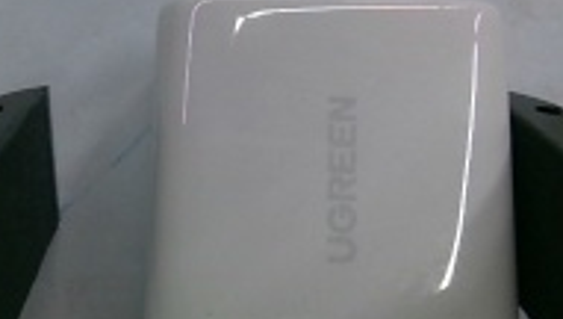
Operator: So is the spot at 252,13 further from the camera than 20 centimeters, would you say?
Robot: no
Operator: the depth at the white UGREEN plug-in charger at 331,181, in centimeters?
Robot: 8.0 centimeters
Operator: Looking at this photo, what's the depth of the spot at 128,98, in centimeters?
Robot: 10.4 centimeters
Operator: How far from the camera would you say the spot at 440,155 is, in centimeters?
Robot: 8.2 centimeters
